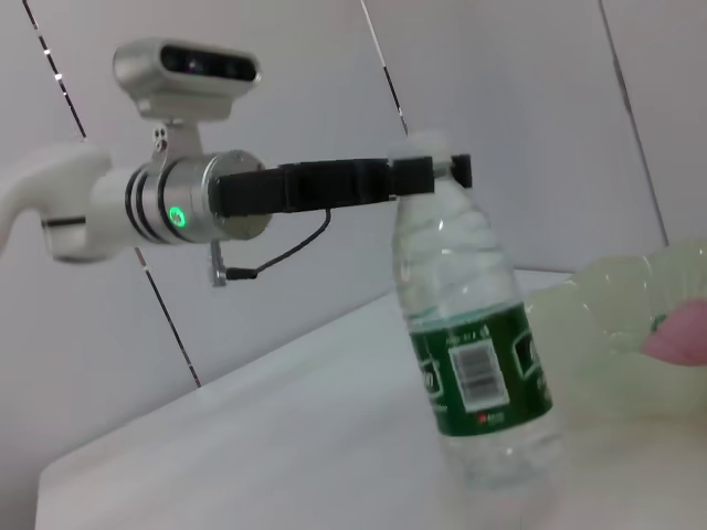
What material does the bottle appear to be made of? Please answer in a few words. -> Clear plastic
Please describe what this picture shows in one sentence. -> A white robotic arm with a black gripper and a mounted camera holds a clear bottle with a green label by its neck above a white surface, with a pale green dish holding a pink object at the right.
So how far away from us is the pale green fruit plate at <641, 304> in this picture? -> approx. 54.3cm
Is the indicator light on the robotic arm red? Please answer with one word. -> No
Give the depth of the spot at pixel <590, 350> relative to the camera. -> approx. 53.0cm
